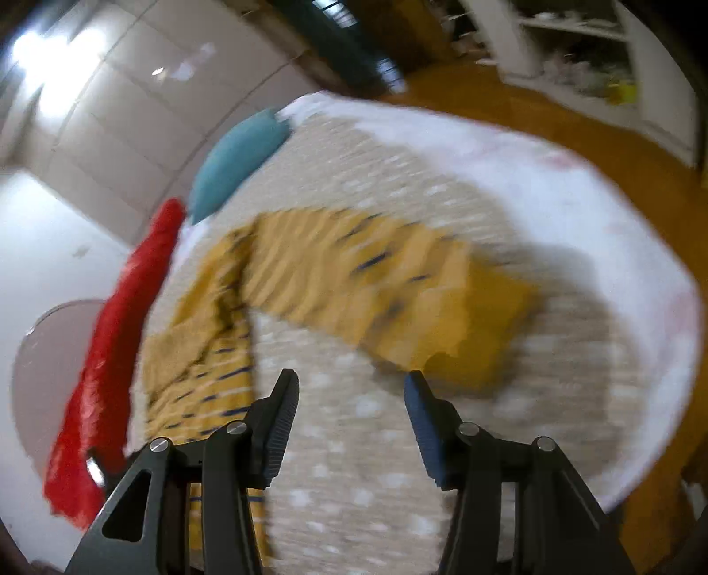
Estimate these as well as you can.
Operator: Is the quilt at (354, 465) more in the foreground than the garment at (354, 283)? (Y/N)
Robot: Y
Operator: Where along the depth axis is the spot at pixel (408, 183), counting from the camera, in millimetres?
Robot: 257 millimetres
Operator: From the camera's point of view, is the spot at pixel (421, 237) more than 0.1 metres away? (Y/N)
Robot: Y
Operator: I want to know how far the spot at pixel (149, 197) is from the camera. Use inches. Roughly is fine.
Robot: 66 inches
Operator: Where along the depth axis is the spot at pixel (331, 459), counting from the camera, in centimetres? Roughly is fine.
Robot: 18 centimetres
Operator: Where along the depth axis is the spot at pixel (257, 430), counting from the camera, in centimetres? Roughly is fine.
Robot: 7 centimetres
